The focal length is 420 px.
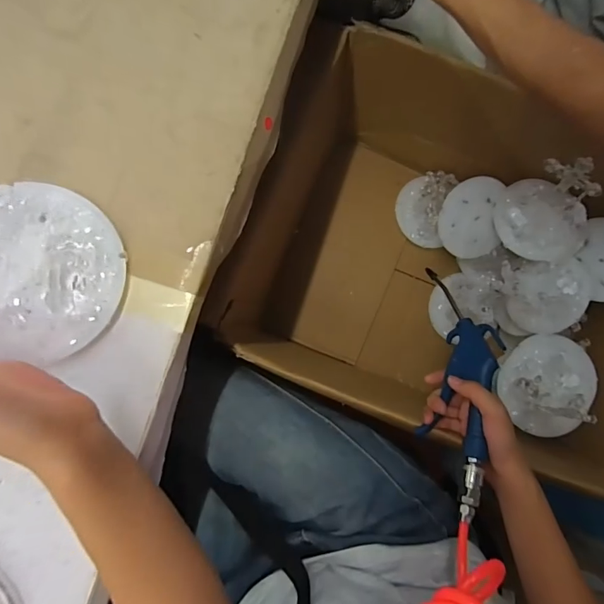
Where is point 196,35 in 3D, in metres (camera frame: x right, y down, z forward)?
(-0.080, -0.210, 0.342)

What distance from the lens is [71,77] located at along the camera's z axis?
347mm

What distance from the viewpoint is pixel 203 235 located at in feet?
1.102

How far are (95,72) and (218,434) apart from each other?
347 millimetres

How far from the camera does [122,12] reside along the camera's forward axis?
1.128 ft

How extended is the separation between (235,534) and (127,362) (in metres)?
0.277

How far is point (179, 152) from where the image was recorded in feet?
1.120

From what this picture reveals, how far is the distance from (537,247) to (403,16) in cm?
38.1

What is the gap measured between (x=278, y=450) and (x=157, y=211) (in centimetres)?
27.1

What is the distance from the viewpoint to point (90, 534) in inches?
11.20

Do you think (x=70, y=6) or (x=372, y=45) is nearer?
(x=70, y=6)

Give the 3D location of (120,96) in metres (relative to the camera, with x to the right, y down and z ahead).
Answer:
(-0.136, -0.160, 0.346)

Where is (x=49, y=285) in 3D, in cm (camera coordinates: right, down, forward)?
(-17.0, -1.2, 31.8)

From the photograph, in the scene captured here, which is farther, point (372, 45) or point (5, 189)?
point (372, 45)

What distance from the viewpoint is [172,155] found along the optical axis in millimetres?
342

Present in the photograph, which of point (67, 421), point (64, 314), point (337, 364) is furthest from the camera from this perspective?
point (337, 364)

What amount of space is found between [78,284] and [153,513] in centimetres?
16.6

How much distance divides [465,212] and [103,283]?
0.523m

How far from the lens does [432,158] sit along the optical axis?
2.248 feet

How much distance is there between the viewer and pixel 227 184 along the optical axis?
33.7cm

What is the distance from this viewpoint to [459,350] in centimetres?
44.1

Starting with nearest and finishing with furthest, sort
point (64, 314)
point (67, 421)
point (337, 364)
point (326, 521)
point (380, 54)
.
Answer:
point (67, 421) → point (64, 314) → point (326, 521) → point (380, 54) → point (337, 364)

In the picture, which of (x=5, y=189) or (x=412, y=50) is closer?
(x=5, y=189)
